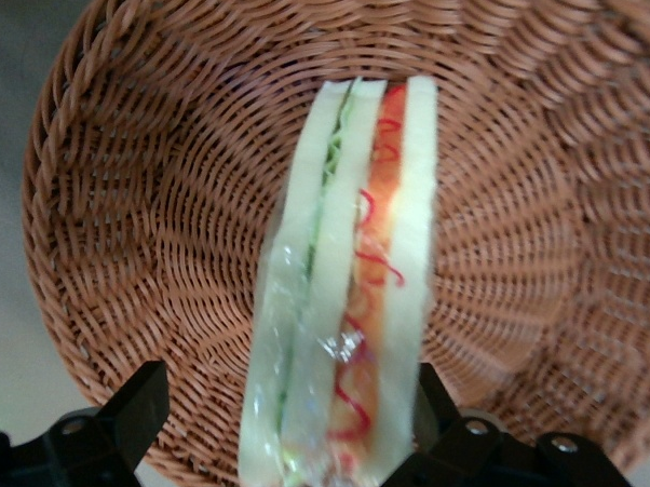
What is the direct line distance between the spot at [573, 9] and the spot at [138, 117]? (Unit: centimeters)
It's about 17.6 centimeters.
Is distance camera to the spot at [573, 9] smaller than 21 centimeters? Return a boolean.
True
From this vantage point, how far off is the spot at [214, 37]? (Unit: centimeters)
About 17.5 centimeters from the camera.
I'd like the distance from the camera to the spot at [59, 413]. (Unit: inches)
Its depth is about 11.3 inches.
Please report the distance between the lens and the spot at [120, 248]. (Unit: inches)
Maybe 8.5 inches.
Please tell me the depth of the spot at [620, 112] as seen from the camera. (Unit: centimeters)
I'd estimate 15.6 centimeters.
